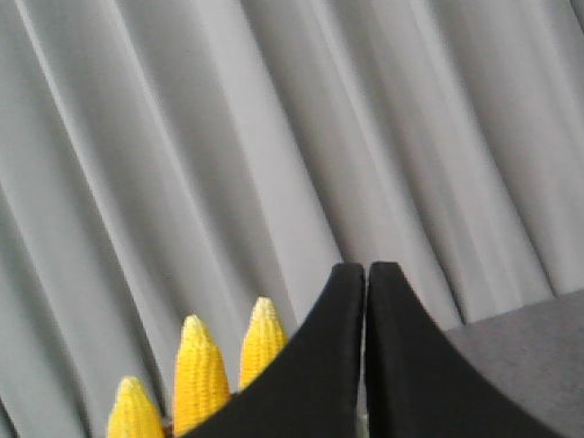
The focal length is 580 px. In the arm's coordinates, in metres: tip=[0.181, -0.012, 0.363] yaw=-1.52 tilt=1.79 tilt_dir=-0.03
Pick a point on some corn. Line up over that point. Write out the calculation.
Corn: at (136, 435)
Spot straight below the gripper: below the image
Gap right in the image ≈ -0.245 m
Gap up in the image ≈ 0.314 m
Image right, in the arm's axes = (cos(yaw), sin(yaw)) = (cos(-1.52), sin(-1.52)) = (0.051, -0.999)
Image up, in the arm's axes = (-sin(yaw), cos(yaw)) = (0.999, 0.051)
Move = gap right × image right + gap up × image up = -0.245 × (0.051, -0.999) + 0.314 × (0.999, 0.051) = (0.301, 0.261) m
New position = tip + move = (0.181, -0.012) + (0.301, 0.261) = (0.482, 0.249) m
Length of the move = √(0.301² + 0.261²) = 0.398 m
Lined up before moving (within 0.02 m)? 0.398 ≥ 0.02, so no
